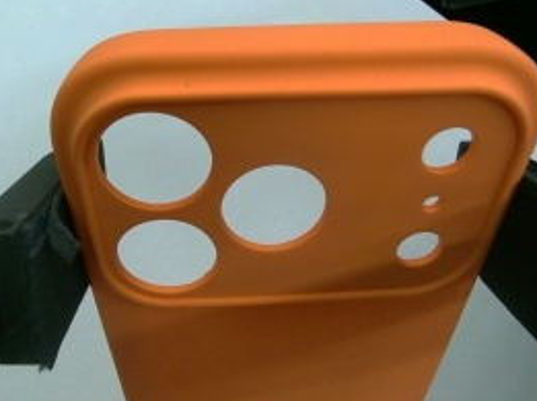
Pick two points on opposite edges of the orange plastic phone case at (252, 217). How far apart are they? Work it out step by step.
True span ≈ 7.7 cm
Opposite edges: (75, 223), (503, 210)
Span in the image = √((503 - 75)² + (223 - 210)²) = 428 px
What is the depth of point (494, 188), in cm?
7.9
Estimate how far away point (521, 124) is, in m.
0.071
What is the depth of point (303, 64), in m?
0.066
